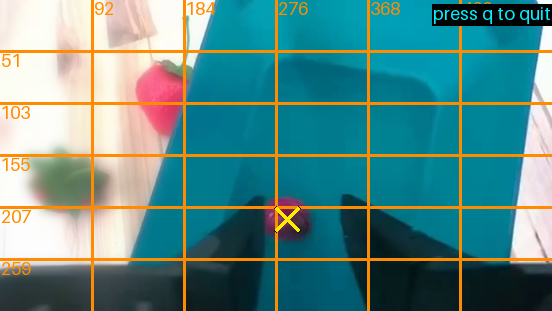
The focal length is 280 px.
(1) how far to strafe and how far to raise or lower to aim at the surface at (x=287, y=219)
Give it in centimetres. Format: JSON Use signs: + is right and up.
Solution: {"right_cm": -0.5, "up_cm": -2.6}
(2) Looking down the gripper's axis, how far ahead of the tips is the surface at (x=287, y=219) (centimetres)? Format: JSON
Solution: {"estimate_cm": 3.0}
